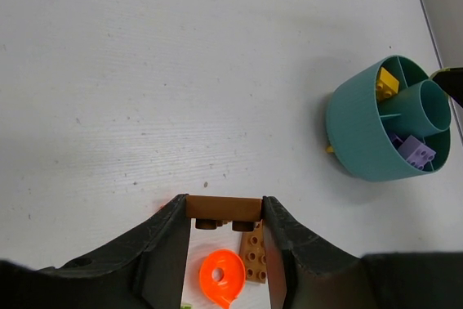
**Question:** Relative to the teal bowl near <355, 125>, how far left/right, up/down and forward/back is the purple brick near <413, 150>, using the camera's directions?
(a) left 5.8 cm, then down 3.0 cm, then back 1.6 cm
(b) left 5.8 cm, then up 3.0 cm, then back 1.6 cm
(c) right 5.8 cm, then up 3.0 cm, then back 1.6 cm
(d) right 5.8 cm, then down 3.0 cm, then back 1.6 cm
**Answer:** d

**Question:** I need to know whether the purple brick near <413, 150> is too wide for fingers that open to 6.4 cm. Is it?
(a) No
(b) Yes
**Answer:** a

